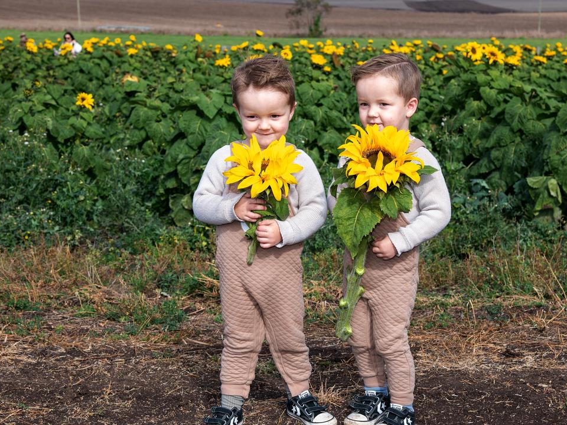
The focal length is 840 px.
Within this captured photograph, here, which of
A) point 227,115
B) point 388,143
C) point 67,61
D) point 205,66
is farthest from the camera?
point 67,61

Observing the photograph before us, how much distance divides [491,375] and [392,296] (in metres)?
0.96

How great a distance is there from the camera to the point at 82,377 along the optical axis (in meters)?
3.95

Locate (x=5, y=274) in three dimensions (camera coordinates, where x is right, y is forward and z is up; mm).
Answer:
(-1724, 5268, -383)

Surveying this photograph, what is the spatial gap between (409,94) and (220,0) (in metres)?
74.1

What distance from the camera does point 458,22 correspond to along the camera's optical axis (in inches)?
2508

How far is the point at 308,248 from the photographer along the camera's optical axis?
5791 mm

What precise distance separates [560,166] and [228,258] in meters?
3.37

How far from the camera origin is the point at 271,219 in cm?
320

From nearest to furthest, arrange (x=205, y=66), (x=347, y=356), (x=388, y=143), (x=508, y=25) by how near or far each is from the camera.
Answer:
(x=388, y=143)
(x=347, y=356)
(x=205, y=66)
(x=508, y=25)

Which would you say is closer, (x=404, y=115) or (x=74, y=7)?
(x=404, y=115)

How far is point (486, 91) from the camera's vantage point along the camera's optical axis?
687cm

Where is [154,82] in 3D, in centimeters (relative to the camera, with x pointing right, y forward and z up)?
(-148, 965, 149)

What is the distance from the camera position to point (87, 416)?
3.55m

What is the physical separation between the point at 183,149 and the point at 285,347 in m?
3.02

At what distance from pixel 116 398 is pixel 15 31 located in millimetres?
41714

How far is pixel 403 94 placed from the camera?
10.3ft

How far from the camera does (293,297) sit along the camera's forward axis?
3.34 meters

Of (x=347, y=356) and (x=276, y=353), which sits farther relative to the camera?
(x=347, y=356)

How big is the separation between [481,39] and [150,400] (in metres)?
40.8

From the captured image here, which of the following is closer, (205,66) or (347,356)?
(347,356)

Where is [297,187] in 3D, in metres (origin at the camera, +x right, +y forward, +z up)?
(0.05, 3.30, 0.10)

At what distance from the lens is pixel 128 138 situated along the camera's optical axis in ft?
22.4
